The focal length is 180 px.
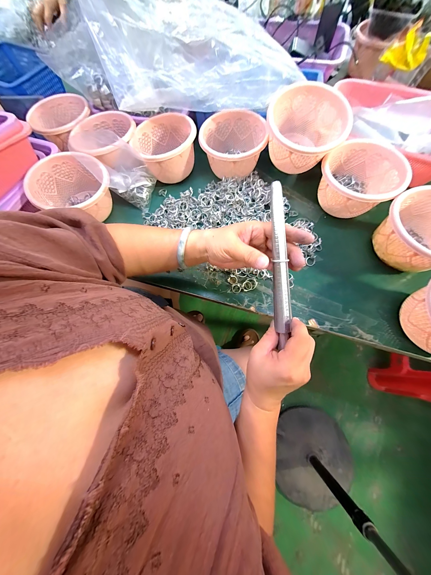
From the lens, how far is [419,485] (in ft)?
2.602

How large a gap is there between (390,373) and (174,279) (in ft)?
3.526

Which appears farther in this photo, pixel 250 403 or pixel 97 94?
pixel 97 94

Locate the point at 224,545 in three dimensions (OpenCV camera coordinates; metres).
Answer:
(0.006, 0.190, 0.134)

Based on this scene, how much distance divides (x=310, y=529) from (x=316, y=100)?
1446 millimetres

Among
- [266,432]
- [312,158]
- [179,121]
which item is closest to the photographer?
[266,432]

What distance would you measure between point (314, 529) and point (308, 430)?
0.360 meters

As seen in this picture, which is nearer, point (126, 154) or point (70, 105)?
point (126, 154)

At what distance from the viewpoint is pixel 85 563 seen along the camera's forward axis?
95 mm

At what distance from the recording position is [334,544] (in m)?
0.736

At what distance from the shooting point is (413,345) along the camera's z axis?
309 mm

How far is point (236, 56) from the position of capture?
0.353 meters

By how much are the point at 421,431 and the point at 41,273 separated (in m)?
1.405

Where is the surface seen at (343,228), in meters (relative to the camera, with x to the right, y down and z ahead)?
(0.280, -0.130, 0.397)

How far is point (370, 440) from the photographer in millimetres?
823

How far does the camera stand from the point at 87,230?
24.5cm

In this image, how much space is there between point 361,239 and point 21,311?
0.532 metres

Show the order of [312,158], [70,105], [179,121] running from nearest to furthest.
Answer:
[312,158] < [179,121] < [70,105]

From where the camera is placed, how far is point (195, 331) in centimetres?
35.5

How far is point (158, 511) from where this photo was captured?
0.420 ft

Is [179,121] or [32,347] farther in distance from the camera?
[179,121]

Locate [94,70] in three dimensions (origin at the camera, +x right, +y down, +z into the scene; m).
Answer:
(-0.274, -0.490, 0.409)

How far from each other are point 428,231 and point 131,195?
62.8 cm
